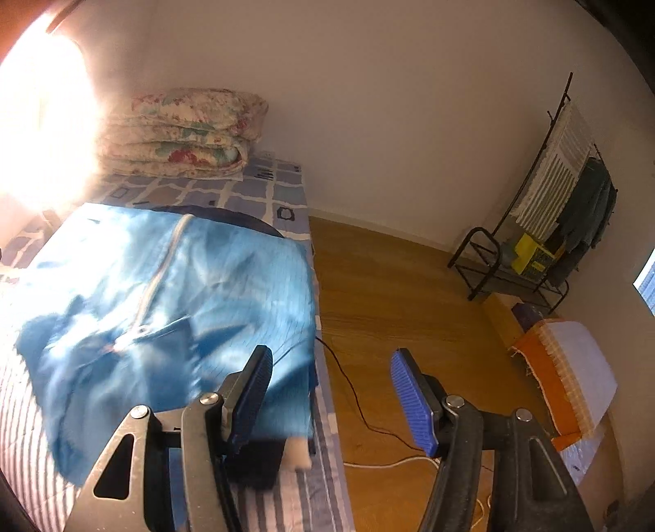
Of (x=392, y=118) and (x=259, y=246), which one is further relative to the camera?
(x=392, y=118)

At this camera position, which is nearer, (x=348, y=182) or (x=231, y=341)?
(x=231, y=341)

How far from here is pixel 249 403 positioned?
3.11 inches

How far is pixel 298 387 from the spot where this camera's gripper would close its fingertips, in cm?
6.0

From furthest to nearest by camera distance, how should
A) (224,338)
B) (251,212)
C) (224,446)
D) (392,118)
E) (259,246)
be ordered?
1. (392,118)
2. (251,212)
3. (259,246)
4. (224,338)
5. (224,446)

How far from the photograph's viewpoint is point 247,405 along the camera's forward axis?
77mm

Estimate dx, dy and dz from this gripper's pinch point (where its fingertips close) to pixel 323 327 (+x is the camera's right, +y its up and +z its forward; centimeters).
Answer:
(-2.2, -13.0, 76.2)

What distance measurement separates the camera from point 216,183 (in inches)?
29.49

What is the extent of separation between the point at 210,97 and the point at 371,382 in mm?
1121

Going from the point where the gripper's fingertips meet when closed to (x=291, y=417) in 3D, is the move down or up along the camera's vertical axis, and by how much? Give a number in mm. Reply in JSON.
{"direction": "down", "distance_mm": 60}

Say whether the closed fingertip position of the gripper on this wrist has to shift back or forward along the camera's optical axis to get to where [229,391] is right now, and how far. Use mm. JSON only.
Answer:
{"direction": "back", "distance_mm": 52}

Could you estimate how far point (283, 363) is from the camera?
0.168 metres

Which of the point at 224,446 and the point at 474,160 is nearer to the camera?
the point at 224,446

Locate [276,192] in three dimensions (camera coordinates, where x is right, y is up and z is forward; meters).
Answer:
(-0.185, 0.315, 0.836)

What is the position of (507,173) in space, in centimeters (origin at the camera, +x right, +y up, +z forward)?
(122.6, 74.2, 128.6)

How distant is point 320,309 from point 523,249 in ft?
4.826

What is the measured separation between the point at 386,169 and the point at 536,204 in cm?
96.0

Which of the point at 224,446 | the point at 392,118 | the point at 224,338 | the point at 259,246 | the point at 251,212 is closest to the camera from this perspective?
the point at 224,446

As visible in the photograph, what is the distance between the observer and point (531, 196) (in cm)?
104.7

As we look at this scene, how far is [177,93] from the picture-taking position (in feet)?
1.930

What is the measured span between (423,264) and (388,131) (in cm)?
80.9

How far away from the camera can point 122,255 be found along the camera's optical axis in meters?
0.188

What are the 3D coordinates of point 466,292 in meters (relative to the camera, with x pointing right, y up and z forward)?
(0.864, -0.072, 1.406)

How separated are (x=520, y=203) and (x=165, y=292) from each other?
1659mm

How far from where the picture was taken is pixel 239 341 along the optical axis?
17.4 cm

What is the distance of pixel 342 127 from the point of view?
3.487ft

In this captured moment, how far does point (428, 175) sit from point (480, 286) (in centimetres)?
72.9
